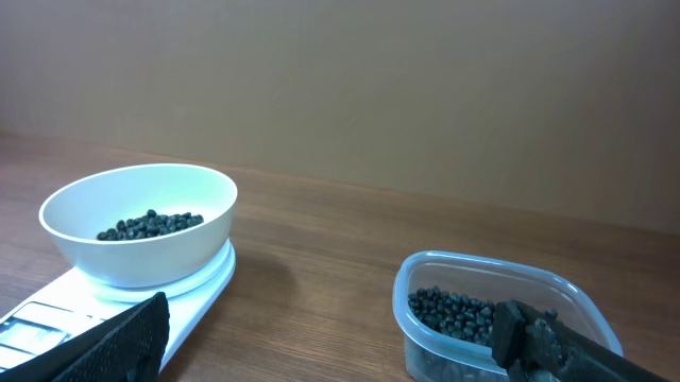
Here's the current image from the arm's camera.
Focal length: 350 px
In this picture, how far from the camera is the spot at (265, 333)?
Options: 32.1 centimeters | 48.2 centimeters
32.1 centimeters

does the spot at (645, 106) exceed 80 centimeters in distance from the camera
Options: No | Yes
No

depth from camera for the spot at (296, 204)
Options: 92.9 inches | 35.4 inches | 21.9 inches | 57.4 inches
21.9 inches

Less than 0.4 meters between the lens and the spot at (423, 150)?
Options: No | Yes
No

